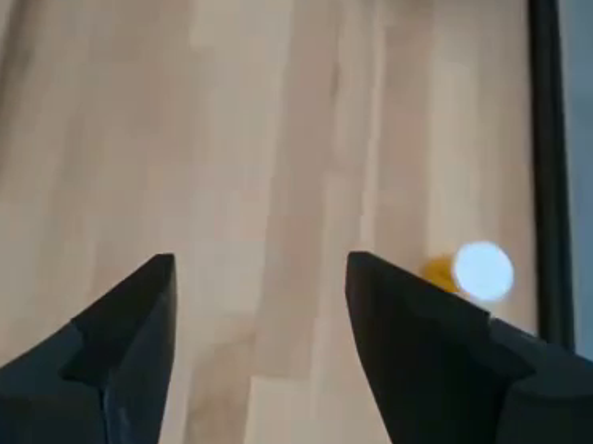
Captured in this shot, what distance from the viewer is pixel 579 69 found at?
1661mm

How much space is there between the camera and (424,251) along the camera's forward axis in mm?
479

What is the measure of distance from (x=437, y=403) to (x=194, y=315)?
0.365 m

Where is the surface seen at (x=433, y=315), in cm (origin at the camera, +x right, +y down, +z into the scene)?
(2.0, 1.4, 8.1)

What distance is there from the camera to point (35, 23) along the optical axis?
17.27 inches

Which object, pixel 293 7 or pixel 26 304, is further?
pixel 293 7

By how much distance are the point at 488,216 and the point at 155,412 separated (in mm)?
457

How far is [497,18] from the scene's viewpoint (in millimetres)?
547

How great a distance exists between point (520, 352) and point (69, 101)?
1.465 ft

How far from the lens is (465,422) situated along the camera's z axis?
0.232 ft

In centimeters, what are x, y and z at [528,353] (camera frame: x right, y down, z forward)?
(2.9, 1.6, 7.1)

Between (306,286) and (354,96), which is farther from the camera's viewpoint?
(354,96)

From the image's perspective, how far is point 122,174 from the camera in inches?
16.97

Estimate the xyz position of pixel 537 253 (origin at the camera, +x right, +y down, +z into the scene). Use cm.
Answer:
(21.2, 2.7, 50.2)

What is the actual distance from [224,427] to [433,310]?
1.211ft

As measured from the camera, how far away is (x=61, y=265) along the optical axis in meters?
0.405

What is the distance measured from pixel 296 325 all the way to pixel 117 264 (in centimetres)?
15.8

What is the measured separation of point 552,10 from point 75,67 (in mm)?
473

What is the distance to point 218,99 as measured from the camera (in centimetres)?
46.4

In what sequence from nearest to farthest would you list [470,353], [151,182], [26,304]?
[470,353], [26,304], [151,182]

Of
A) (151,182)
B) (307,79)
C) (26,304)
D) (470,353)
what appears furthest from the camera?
(307,79)

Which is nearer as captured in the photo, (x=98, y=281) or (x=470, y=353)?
(x=470, y=353)

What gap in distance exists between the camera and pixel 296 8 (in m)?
0.501
